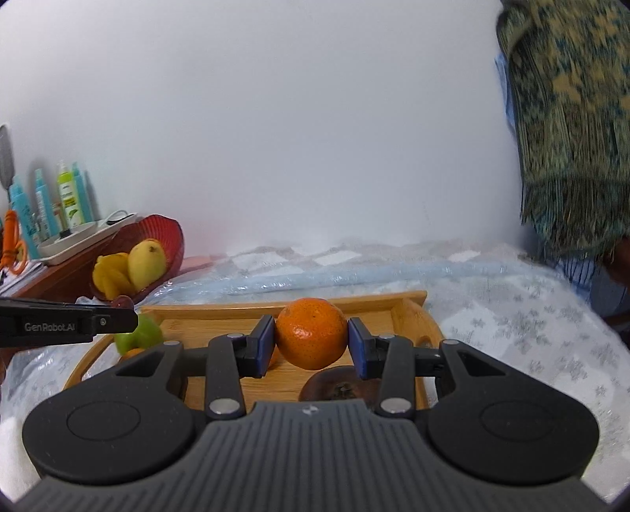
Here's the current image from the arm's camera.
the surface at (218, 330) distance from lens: 32.6 cm
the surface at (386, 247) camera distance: 57.3 cm
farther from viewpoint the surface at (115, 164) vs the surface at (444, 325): the surface at (115, 164)
